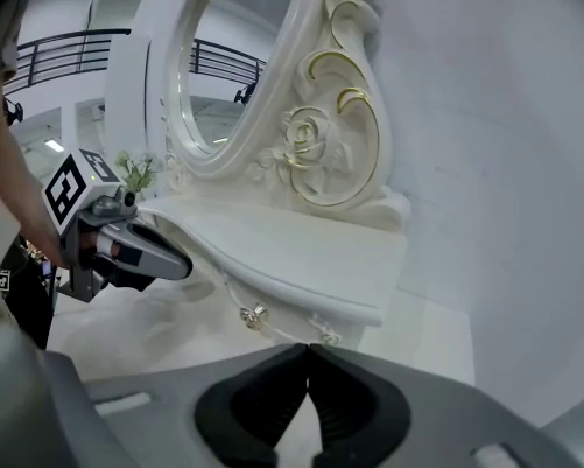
true distance the point at <254, 340> to the point at <156, 355>	113 millimeters.
closer: the point at <331, 316> or the point at <254, 340>	The point at <331, 316>.
depth at the point at <463, 223>	143 millimeters.
the point at <156, 355> vs the point at <357, 316> nearer	The point at <357, 316>.
